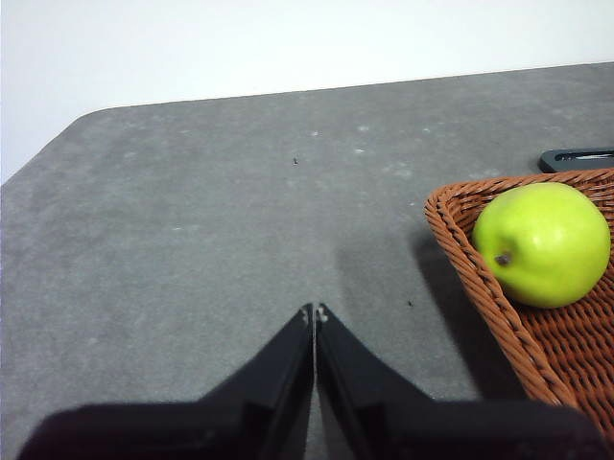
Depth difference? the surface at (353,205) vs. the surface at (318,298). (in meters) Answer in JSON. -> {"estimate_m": 0.103}
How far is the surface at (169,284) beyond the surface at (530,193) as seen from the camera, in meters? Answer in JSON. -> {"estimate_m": 0.083}
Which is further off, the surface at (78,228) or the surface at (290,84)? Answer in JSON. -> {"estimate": "surface at (290,84)"}
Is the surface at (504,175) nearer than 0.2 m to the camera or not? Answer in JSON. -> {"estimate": false}
